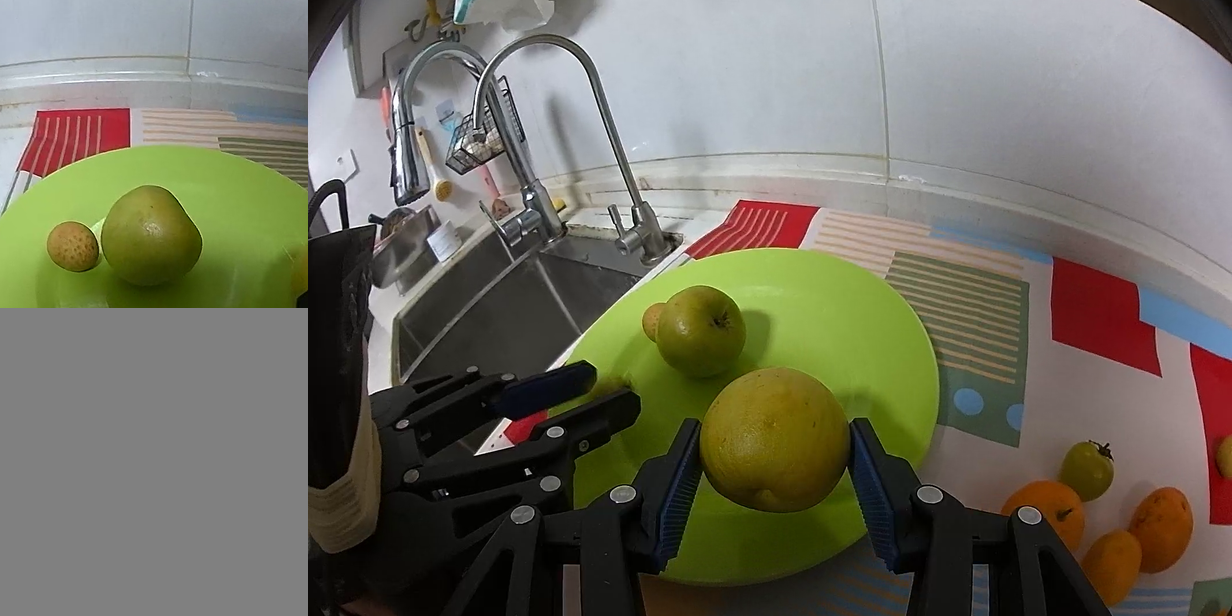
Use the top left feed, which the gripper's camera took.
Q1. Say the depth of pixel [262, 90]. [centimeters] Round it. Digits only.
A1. 34

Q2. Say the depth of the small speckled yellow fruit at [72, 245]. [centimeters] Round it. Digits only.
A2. 16

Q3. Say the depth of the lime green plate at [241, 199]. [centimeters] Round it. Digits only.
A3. 23

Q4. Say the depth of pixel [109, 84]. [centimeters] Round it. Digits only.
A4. 32

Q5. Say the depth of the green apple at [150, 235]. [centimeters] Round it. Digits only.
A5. 15

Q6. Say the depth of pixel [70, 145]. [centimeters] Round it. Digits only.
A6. 28

